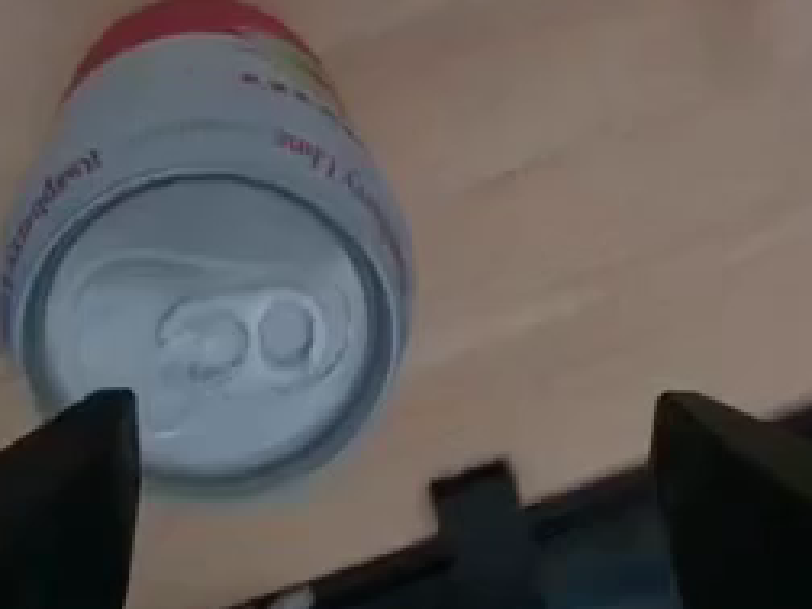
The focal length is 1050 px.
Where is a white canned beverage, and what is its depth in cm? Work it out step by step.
Location: (204, 272)
Edges: (36, 165), (405, 341)
Size in the image = √((405 − 36)² + (341 − 165)²) = 409 px
True size ≈ 5.8 cm
Distance = focal length × true size / size in the image = 1050 × 5.8 / 409 = 14.9 cm
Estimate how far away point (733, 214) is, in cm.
28.1
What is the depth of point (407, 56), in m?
0.255
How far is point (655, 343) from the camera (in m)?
0.294
